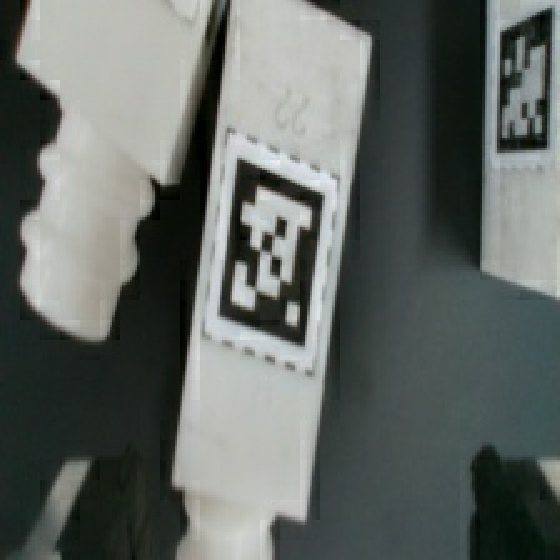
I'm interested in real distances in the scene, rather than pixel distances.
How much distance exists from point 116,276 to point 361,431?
0.076 meters

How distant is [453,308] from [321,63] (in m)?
0.070

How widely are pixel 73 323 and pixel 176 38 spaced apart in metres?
0.040

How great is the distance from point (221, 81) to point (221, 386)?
5.1cm

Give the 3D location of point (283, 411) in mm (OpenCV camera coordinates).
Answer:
(0, 17, 87)

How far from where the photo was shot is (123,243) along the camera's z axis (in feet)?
0.297

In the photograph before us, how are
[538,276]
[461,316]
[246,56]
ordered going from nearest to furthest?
[246,56], [538,276], [461,316]

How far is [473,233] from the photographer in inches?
4.95

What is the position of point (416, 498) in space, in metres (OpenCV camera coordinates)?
(0.043, 0.041, 0.129)

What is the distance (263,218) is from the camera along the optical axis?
85 mm

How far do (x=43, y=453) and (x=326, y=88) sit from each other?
0.094 m

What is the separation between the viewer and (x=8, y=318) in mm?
106

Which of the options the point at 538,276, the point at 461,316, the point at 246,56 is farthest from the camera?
the point at 461,316

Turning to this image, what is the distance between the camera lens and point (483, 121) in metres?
0.124

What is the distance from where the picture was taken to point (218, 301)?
84mm

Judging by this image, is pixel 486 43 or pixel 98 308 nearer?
pixel 98 308

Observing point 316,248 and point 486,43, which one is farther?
point 486,43

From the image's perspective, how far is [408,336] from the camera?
0.125 m

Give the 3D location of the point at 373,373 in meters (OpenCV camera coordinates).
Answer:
(0.028, 0.017, 0.124)

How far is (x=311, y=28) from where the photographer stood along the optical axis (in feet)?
0.274

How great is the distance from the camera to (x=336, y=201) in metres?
0.087
